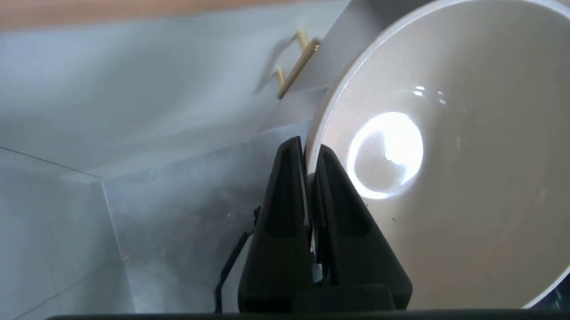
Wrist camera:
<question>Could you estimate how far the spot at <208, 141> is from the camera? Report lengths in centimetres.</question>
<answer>66.0</answer>
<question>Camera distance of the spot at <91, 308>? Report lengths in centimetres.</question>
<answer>59.8</answer>
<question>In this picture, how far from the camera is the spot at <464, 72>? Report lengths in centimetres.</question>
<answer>14.6</answer>
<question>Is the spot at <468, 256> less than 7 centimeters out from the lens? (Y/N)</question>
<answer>N</answer>
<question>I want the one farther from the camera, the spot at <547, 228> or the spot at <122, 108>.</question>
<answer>spot at <122, 108></answer>
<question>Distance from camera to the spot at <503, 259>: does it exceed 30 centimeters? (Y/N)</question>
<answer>N</answer>
